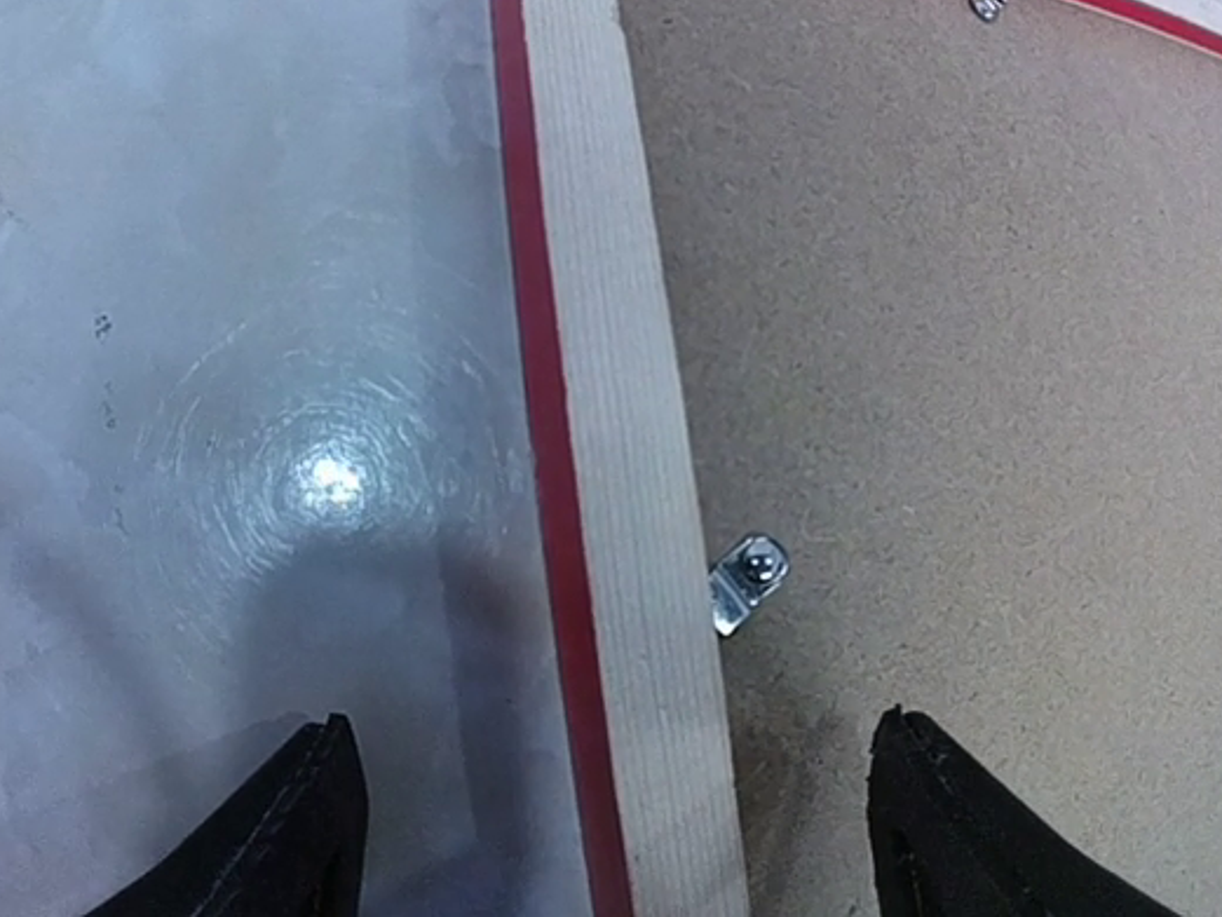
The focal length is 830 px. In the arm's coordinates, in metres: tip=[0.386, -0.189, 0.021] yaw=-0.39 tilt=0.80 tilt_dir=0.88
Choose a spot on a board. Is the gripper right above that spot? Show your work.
Board: at (976, 308)
Going straight down, the gripper lands at: (612, 765)
Offset right in the image ≈ 0.074 m
Offset up in the image ≈ 0.069 m
Image right, in the arm's axes = (cos(yaw), sin(yaw)) = (cos(-0.39), sin(-0.39)) = (0.925, -0.380)
Image up, in the arm's axes = (-sin(yaw), cos(yaw)) = (0.380, 0.925)
Move = offset right * image right + offset up * image up = 0.074 * (0.925, -0.380) + 0.069 * (0.380, 0.925) = (0.095, 0.036) m
Target = tip + move = (0.386, -0.189) + (0.095, 0.036) = (0.481, -0.153) m
Distance to move = sqrt(0.095^2 + 0.036^2) = 0.102 m
Lined up (within 0.02 m)? 0.102 >= 0.02, so no
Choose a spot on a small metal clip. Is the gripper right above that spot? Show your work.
Small metal clip: at (747, 578)
Going straight down, the gripper lands at: (612, 765)
Offset right in the image ≈ 0.022 m
Offset up in the image ≈ 0.024 m
Image right, in the arm's axes = (cos(yaw), sin(yaw)) = (cos(-0.39), sin(-0.39)) = (0.925, -0.380)
Image up, in the arm's axes = (-sin(yaw), cos(yaw)) = (0.380, 0.925)
Move = offset right * image right + offset up * image up = 0.022 * (0.925, -0.380) + 0.024 * (0.380, 0.925) = (0.029, 0.014) m
Target = tip + move = (0.386, -0.189) + (0.029, 0.014) = (0.415, -0.175) m
Distance to move = sqrt(0.029^2 + 0.014^2) = 0.032 m
Lined up (within 0.02 m)? 0.032 >= 0.02, so no
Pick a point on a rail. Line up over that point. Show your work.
Rail: at (613, 331)
Going straight down, the gripper lands at: (612, 765)
Offset right in the image ≈ -0.001 m
Offset up in the image ≈ 0.055 m
Image right, in the arm's axes = (cos(yaw), sin(yaw)) = (cos(-0.39), sin(-0.39)) = (0.925, -0.380)
Image up, in the arm's axes = (-sin(yaw), cos(yaw)) = (0.380, 0.925)
Move = offset right * image right + offset up * image up = -0.001 * (0.925, -0.380) + 0.055 * (0.380, 0.925) = (0.020, 0.051) m
Target = tip + move = (0.386, -0.189) + (0.020, 0.051) = (0.406, -0.138) m
Distance to move = sqrt(0.020^2 + 0.051^2) = 0.055 m
Already lined up (within 0.02 m)? 0.055 >= 0.02, so no
